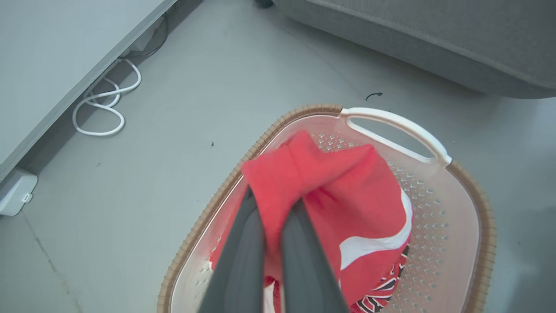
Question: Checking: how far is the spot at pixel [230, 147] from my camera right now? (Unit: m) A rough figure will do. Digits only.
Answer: 0.41

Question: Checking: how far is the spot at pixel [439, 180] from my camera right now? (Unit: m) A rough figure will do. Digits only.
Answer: 0.22

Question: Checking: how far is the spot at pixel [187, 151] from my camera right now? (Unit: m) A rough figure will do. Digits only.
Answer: 0.42

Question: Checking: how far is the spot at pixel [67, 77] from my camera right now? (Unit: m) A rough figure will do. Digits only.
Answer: 0.40

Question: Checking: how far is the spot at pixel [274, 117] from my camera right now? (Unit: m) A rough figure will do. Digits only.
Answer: 0.42

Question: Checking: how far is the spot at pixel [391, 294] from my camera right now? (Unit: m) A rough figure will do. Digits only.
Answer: 0.25

